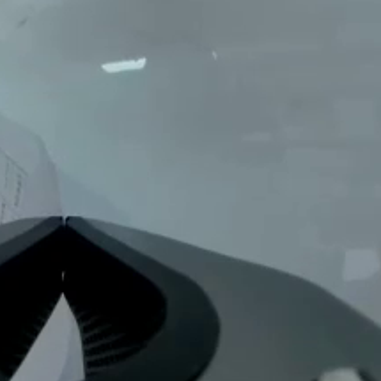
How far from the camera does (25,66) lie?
0.186 metres

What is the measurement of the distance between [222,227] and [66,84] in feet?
0.468

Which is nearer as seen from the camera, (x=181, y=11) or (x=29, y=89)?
(x=181, y=11)

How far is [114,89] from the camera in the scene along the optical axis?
16.2 cm

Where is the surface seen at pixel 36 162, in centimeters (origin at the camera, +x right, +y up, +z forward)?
(-11.0, 1.5, 17.6)

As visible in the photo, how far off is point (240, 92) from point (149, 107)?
52 millimetres

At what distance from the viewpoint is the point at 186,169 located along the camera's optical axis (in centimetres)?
15.0

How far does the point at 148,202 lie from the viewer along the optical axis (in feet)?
0.510

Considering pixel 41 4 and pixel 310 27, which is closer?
pixel 310 27

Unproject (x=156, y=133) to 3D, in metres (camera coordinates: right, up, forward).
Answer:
(-0.018, 0.032, 0.155)

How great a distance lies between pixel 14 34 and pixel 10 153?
131 millimetres

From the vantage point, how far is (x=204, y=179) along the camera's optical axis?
14.8cm

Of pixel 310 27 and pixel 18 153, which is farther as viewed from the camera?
pixel 18 153

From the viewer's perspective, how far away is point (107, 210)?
16.2cm

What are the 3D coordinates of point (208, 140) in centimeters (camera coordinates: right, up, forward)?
(1.0, 2.5, 14.7)

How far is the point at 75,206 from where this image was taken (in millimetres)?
166

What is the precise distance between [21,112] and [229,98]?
16.2 cm

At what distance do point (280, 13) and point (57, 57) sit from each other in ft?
0.536

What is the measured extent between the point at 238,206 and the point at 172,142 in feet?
0.154

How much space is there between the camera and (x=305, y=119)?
13.5 centimetres

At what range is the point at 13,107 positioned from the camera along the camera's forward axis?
187mm
